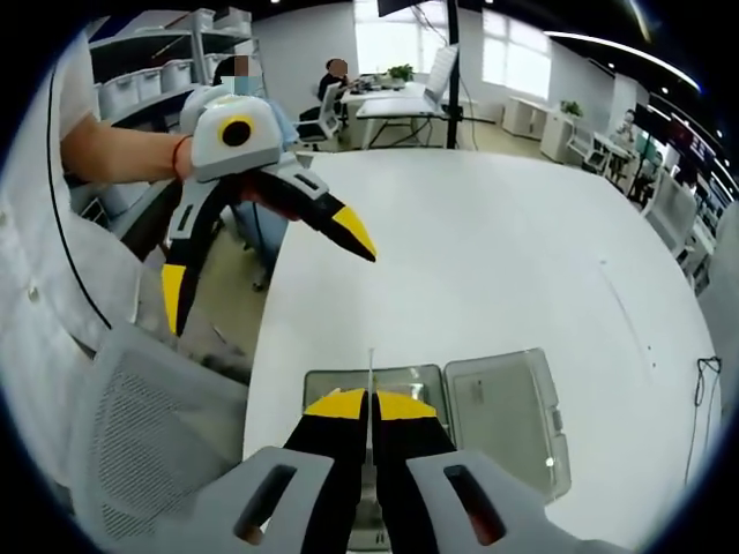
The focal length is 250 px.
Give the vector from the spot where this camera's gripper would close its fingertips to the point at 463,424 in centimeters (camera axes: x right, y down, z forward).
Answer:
(7.4, 5.8, 4.5)

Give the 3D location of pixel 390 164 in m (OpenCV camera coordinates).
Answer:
(0.050, -0.289, 0.549)

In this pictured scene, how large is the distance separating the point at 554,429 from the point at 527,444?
0.108ft

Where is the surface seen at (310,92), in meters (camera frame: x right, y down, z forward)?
(-1.006, -3.164, 3.085)

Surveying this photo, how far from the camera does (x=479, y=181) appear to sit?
48.5 cm

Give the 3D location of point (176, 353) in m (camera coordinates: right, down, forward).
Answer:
(-0.182, 0.067, 0.168)

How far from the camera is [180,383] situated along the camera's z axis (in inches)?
6.43

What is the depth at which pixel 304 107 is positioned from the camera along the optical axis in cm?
329.0

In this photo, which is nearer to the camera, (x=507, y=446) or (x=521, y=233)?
(x=507, y=446)

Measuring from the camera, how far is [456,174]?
50.6 cm

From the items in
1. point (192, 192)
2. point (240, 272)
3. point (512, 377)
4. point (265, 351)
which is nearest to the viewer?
point (192, 192)

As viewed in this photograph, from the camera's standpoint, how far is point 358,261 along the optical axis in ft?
1.110

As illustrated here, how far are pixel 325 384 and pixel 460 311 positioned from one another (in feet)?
0.576

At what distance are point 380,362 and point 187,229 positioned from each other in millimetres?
214

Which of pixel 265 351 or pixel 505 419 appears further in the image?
pixel 265 351

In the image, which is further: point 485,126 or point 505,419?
point 485,126

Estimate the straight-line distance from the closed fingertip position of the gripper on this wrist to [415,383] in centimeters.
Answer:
8.8

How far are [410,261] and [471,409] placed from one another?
21.0 centimetres

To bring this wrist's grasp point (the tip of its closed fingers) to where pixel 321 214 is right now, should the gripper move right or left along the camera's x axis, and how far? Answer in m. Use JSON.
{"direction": "left", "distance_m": 0.042}

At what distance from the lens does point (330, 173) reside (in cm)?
53.6

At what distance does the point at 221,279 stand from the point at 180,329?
1.474 meters

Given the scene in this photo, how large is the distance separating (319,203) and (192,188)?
11.3 centimetres

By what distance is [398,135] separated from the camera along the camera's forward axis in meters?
2.648

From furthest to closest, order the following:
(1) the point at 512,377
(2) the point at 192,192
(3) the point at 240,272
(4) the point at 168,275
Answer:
1. (3) the point at 240,272
2. (1) the point at 512,377
3. (2) the point at 192,192
4. (4) the point at 168,275

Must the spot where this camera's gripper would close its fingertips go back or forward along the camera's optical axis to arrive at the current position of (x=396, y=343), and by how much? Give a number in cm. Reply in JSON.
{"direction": "forward", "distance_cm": 13.0}

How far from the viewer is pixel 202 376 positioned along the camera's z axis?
186 millimetres

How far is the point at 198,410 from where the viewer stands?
173mm
